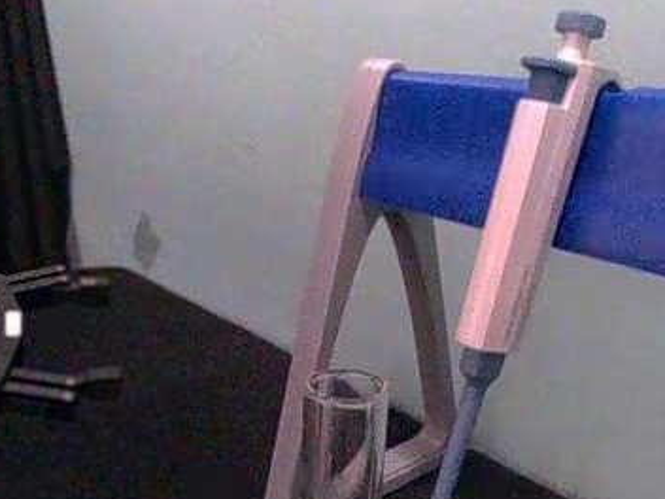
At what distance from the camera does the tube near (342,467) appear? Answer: 13.6 cm.
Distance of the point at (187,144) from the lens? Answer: 75.5 cm.
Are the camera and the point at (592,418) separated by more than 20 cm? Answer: Yes.
